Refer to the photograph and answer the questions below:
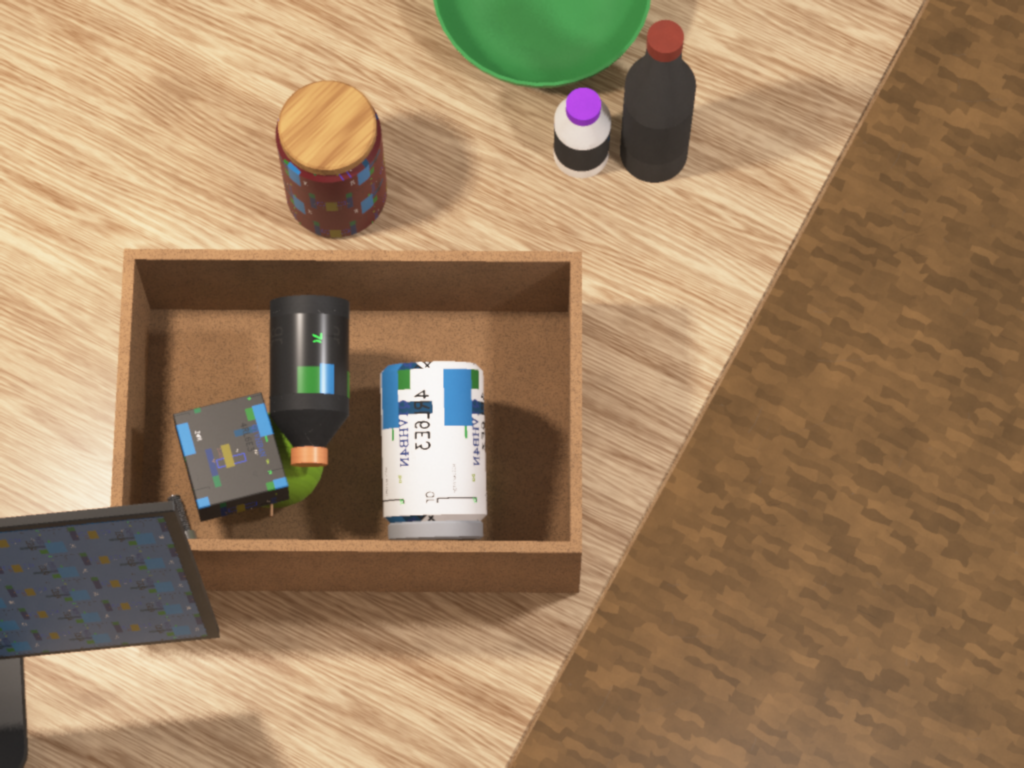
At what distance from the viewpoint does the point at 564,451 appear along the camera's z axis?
261.7 cm

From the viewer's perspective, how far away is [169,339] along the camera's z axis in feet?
8.701

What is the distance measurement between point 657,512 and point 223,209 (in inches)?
32.48

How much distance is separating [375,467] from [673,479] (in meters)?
0.804

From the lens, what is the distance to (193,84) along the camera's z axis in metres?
2.736

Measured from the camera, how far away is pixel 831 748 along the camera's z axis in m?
3.261

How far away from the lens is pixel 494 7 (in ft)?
9.041

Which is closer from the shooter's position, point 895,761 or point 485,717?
point 485,717

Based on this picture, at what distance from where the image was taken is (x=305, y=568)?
8.250ft

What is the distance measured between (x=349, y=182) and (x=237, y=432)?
0.237m

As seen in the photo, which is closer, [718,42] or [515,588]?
[515,588]

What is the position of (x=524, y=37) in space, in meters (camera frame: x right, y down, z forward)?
(0.011, -0.309, 2.746)

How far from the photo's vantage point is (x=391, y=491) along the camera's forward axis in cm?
251.3

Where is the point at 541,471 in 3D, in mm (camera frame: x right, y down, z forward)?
(25, 74, 2611)

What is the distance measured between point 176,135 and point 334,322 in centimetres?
30.8

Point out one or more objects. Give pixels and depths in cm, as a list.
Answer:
- bottle (309,372): 249.7 cm

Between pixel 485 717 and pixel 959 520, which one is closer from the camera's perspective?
pixel 485 717

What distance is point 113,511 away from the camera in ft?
7.055
